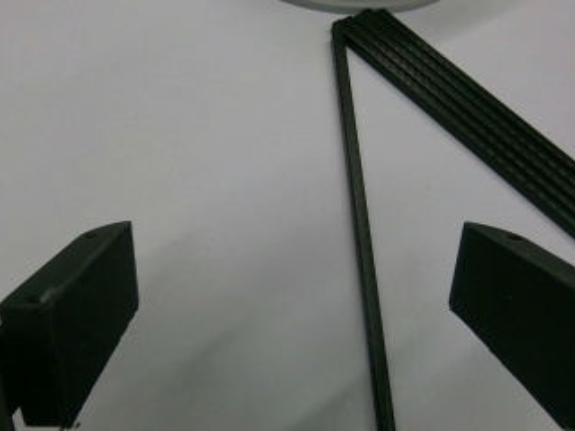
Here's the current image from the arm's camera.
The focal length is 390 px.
Prompt: Who's farther from the camera here, pixel x=230, y=126 or pixel x=514, y=369? Tell me briefly.
Response: Pixel x=230, y=126 is deeper.

Prompt: Who's farther from the camera here, pixel x=412, y=182 or pixel x=74, y=49? Tell me briefly.
Response: Pixel x=74, y=49 is deeper.

Prompt: How much is the distance from pixel x=74, y=49 to pixel x=35, y=60? Tell me briefly.
Response: Best guess: 2 cm.

Prompt: How far from the camera would you say pixel x=315, y=67 is? Tell me briefly.
Response: 19 cm from the camera.

Prompt: Tell me the distance from the viewpoint to pixel x=35, y=60. Tell me briefly.
Response: That's 18 cm.

Prompt: Range to pixel x=33, y=49? Tell me briefly.
Response: Close to 18 cm.

